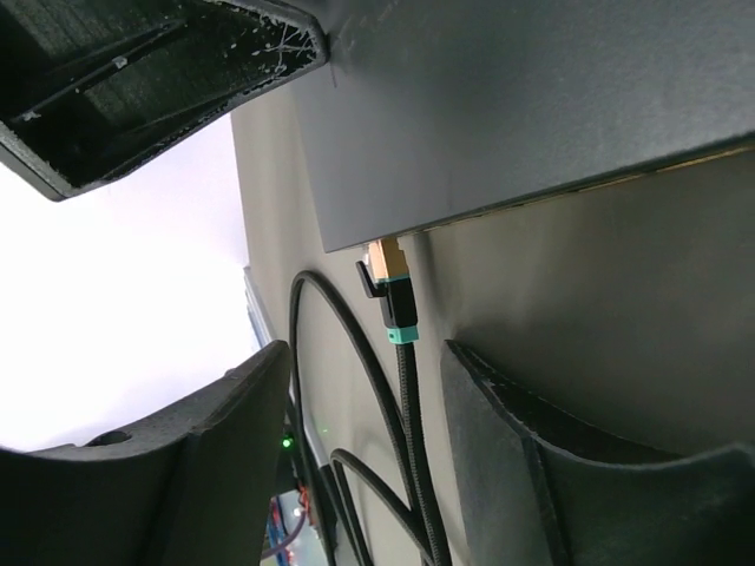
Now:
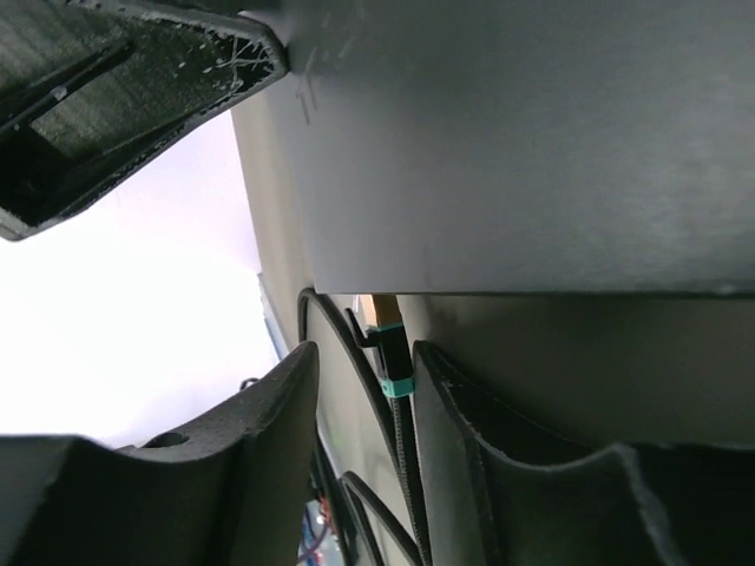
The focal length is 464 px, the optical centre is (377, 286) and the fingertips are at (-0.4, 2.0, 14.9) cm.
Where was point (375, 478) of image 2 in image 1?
[364, 455]
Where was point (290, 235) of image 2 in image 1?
[288, 223]
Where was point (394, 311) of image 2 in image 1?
[403, 265]
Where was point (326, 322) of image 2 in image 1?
[322, 300]
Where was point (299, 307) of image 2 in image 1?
[292, 291]
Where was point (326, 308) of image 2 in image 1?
[323, 287]
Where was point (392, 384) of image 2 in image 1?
[399, 331]
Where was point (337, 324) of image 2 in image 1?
[335, 302]
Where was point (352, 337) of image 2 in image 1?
[351, 314]
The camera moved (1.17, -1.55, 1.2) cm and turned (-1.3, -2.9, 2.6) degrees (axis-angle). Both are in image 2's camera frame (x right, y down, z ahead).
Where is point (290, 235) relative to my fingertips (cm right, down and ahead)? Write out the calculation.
Same point in image 1: (288, 223)
Lens distortion: small
Corrected for the turn = (288, 223) rotated by (1.3, 2.9, -2.6) degrees = (309, 216)
Parallax in x = 309 - 290 = 19 px
Pixels from centre = 309 - 377 = -68 px
Depth = (focal length * move right - pixels from centre * move ahead) / parallax = (464 * 1.17 - (-68) * 1.2) / 19 = (542.88 - (-81.6)) / 19 = 624.48 / 19 = 32.9 cm
Right of the camera = (x - centre x) * depth / focal length = (290 - 377) * 32.9 / 464 = -6.2 cm
Down from the camera = (y - centre y) * depth / focal length = (235 - 286) * 32.9 / 464 = -3.6 cm
From the fingertips = (right, down, depth) - fingertips = (-6.2, -3.6, 32.9) - (-0.4, 2.0, 14.9) = (-5.8, -5.6, 18.0) cm
Would closing now pinch that exact spot? no
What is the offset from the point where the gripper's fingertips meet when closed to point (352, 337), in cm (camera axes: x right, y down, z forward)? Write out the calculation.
Same point in image 1: (351, 314)
Lens distortion: small
Corrected for the turn = (351, 314) rotated by (1.3, 2.9, -2.6) degrees = (376, 304)
Parallax in y = 304 - 337 = -33 px
Pixels from centre = 304 - 286 = 18 px
Depth = (focal length * move down - pixels from centre * move ahead) / parallax = (464 * (-1.55) - 18 * 1.2) / (-33) = (-719.2 - 21.6) / (-33) = -740.8 / (-33) = 22.4 cm
Right of the camera = (x - centre x) * depth / focal length = (352 - 377) * 22.4 / 464 = -1.2 cm
Down from the camera = (y - centre y) * depth / focal length = (337 - 286) * 22.4 / 464 = 2.5 cm
From the fingertips = (right, down, depth) - fingertips = (-1.2, 2.5, 22.4) - (-0.4, 2.0, 14.9) = (-0.8, 0.5, 7.5) cm
Would closing now pinch that exact spot? no
